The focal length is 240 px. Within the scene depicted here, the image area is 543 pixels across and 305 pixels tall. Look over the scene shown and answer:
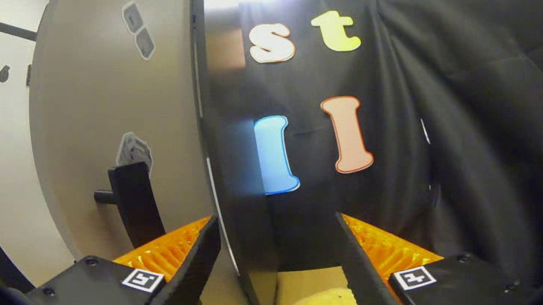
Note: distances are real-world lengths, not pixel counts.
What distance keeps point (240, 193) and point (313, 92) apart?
576mm

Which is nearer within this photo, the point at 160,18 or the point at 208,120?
the point at 160,18

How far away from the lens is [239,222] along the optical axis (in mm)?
365

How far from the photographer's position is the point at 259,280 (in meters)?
0.411

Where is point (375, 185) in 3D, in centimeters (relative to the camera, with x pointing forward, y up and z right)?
(83.1, -15.4, 38.8)

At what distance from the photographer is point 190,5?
11.17 inches

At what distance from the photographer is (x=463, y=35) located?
1.439 ft

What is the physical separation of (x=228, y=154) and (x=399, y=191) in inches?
29.32

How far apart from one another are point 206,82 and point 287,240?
0.683 metres

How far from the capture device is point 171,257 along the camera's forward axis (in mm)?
100

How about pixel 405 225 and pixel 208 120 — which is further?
pixel 405 225

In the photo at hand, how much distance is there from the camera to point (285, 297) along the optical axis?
62.5 centimetres

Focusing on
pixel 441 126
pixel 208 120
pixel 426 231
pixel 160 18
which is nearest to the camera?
pixel 160 18

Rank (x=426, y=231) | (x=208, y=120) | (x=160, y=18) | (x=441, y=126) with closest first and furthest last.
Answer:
(x=160, y=18)
(x=208, y=120)
(x=441, y=126)
(x=426, y=231)

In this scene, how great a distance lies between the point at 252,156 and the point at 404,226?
0.724 m

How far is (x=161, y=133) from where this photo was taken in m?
0.214

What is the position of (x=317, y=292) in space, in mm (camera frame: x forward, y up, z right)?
(638, -526, 142)

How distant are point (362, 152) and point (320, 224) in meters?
0.327

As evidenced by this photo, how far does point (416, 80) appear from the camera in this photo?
752mm

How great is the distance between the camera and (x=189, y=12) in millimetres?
285

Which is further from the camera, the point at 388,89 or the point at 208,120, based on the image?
the point at 388,89

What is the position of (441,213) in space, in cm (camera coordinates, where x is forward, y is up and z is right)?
(71.9, -29.6, 64.1)

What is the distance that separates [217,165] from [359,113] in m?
0.677
